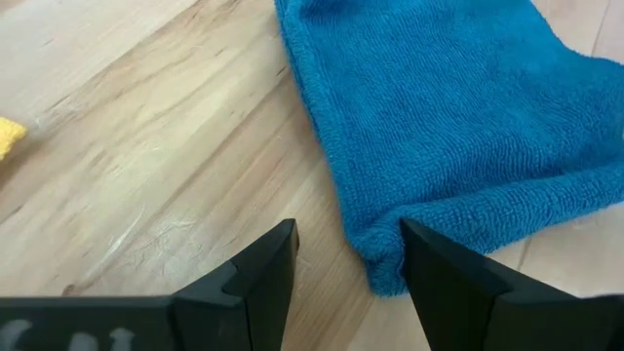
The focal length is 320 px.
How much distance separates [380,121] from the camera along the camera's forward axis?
0.122m

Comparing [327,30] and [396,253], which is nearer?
[396,253]

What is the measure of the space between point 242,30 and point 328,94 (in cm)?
4.6

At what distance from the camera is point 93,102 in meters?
0.108

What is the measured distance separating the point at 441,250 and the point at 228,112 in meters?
0.085

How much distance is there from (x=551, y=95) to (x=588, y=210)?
0.051 meters

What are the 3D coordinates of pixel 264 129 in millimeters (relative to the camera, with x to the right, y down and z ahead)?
(-18, -18, 117)

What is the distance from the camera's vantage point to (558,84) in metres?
0.136

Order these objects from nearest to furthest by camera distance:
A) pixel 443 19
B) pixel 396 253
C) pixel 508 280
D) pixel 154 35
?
pixel 508 280, pixel 396 253, pixel 154 35, pixel 443 19

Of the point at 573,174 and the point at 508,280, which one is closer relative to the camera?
the point at 508,280

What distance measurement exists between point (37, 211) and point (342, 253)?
0.309ft

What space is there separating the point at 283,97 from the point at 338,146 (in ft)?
0.099

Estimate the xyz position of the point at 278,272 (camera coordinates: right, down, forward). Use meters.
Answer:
(-0.009, 0.023, 0.079)

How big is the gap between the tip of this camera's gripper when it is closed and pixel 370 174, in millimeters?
23

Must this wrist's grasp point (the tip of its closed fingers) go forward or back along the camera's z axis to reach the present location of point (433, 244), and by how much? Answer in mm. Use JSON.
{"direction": "back", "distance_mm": 27}

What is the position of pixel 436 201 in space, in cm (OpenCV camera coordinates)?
(4.3, 0.8, 11.1)

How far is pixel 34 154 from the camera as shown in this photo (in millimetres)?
99

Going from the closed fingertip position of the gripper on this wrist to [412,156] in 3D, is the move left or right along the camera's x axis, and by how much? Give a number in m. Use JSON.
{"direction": "right", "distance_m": 0.026}

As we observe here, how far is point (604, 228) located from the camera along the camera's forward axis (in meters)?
0.128

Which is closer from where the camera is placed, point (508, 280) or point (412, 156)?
point (508, 280)

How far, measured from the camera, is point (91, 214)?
0.313 ft

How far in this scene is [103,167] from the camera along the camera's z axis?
0.102 m

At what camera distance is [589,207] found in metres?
0.113

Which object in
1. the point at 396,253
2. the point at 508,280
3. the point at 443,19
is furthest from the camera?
the point at 443,19

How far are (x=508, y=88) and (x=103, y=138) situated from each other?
0.159 m

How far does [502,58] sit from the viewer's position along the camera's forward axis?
5.55 inches

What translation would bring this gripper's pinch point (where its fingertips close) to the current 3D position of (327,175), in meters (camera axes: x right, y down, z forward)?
(-0.006, -0.020, 0.004)
